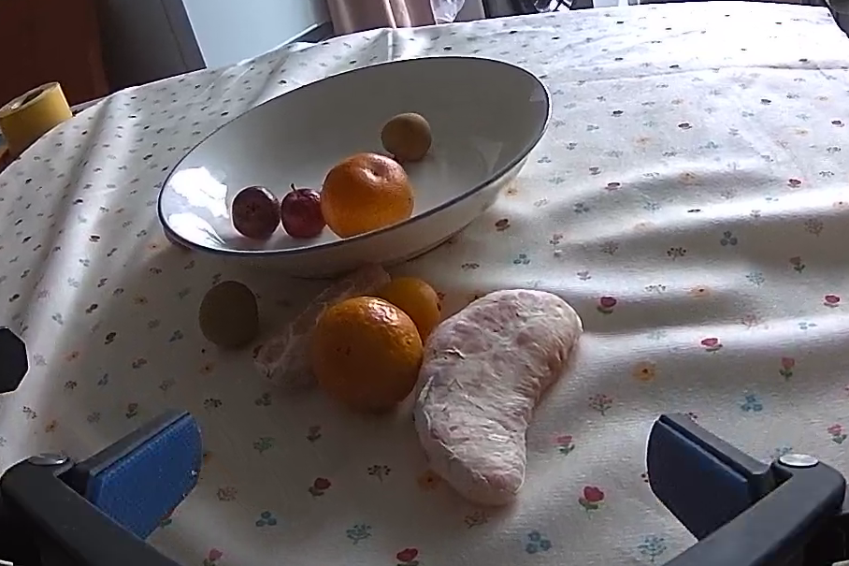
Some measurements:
After rotating this photo by 180 degrees, is the yellow tape roll near column 24, row 120 to the right or left of the peeled segment near column 492, row 360?
A) left
B) right
Answer:
B
If they were exactly equal in size, which would fill less of the frame: the peeled segment near column 492, row 360 or the yellow tape roll near column 24, row 120?
A) the yellow tape roll
B) the peeled segment
Answer:
A
Which is horizontally closer to the left edge of the image, the peeled segment near column 492, row 360 or the yellow tape roll near column 24, row 120?
A) the peeled segment
B) the yellow tape roll
Answer:
B
Using a camera frame where z increases straight out from the lens, is the z value of the peeled segment near column 492, row 360 larger than that of the yellow tape roll near column 24, row 120?
A) no
B) yes
Answer:
A
